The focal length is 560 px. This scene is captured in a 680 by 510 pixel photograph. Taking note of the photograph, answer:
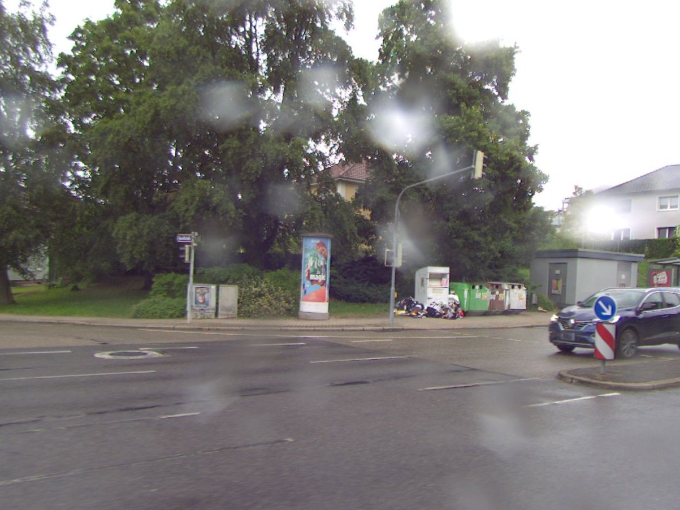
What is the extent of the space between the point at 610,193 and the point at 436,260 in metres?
37.4

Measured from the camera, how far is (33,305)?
2629cm

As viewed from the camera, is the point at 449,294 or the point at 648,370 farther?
the point at 449,294

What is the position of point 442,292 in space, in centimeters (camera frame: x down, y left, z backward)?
(167, -478, -2618)

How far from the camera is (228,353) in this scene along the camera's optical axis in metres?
12.2

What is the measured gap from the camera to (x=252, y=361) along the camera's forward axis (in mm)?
10829

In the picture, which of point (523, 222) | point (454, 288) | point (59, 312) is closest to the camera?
point (59, 312)

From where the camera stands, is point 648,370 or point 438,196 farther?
point 438,196

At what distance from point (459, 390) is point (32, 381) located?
21.1ft

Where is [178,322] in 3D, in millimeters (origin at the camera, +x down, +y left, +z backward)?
(2374, 5905, -19997)

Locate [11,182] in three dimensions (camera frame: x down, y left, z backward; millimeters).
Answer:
(-3431, 16131, -27095)

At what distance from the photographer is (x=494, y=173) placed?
27.9 meters

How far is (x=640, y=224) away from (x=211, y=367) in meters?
56.2

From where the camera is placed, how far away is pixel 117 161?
1070 inches

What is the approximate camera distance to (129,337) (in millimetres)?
14886

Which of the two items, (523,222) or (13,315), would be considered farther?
(523,222)

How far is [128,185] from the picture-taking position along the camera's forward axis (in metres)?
25.3

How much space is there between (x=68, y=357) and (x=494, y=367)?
8.23 meters

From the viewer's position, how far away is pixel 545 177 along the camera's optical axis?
29526 mm

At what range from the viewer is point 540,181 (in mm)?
30159

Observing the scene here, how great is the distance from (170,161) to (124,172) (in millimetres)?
2543

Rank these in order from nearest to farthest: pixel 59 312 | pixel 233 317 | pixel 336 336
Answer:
pixel 336 336, pixel 233 317, pixel 59 312

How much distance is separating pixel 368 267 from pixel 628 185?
37.6m
